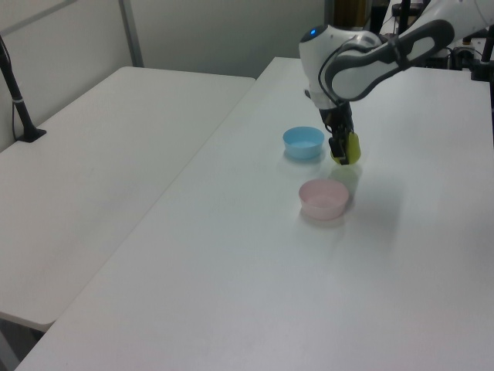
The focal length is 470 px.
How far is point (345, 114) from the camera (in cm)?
113.2
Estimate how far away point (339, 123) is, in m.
1.140
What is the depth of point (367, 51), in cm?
97.5
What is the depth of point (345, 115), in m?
1.133
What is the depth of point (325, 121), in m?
1.157
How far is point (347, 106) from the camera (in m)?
1.130
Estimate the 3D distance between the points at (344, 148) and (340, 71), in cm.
27.2
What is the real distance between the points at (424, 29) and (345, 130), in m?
0.349
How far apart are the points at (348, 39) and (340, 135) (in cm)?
24.1
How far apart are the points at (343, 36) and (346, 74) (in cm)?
12.3
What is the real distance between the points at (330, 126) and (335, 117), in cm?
2.8
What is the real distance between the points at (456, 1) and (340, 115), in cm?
35.9
